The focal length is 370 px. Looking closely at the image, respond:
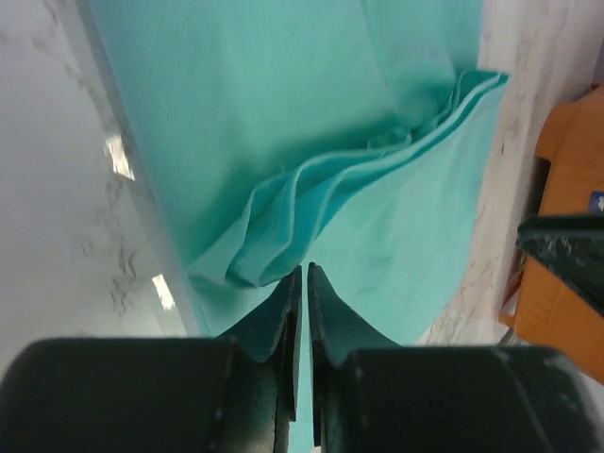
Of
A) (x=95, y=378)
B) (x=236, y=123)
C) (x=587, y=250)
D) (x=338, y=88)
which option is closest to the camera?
(x=95, y=378)

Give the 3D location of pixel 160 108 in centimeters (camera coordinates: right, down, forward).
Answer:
(-4.5, -3.7, 11.2)

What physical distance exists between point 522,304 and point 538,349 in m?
0.54

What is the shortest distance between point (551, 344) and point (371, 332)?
519 millimetres

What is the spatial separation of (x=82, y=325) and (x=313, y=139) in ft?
0.36

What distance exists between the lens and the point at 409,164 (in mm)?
164

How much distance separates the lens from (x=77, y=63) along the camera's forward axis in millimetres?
102

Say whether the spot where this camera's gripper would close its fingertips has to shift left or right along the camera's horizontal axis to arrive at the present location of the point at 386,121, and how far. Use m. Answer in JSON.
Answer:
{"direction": "right", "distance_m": 0.039}

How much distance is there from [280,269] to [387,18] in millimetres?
117

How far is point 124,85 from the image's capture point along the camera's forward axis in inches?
4.24

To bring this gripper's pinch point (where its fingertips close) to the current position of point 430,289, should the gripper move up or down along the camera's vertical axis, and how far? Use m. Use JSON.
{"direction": "down", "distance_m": 0.027}

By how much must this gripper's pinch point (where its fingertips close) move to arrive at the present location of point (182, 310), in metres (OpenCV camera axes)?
(-0.050, 0.015, 0.002)

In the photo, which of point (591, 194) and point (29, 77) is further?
point (591, 194)

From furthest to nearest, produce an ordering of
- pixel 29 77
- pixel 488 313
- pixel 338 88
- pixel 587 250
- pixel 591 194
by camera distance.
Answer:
pixel 488 313, pixel 591 194, pixel 587 250, pixel 338 88, pixel 29 77

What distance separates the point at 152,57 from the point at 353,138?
0.293 ft

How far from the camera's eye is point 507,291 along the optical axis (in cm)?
52.5

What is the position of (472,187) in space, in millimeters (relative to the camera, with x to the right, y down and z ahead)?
(118, -29, 264)

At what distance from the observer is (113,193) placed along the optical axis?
11.9 cm

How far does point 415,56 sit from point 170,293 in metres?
0.15

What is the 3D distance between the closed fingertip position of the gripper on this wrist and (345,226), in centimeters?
4.6

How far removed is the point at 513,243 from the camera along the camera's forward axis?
46.9 centimetres

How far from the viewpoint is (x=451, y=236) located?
0.883 ft

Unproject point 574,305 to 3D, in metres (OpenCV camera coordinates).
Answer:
(0.318, 0.092, 0.435)

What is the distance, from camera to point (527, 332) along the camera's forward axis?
505 mm

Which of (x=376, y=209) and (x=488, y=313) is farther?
(x=488, y=313)

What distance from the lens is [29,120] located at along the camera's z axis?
9.8cm

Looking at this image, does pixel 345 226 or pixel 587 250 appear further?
pixel 587 250
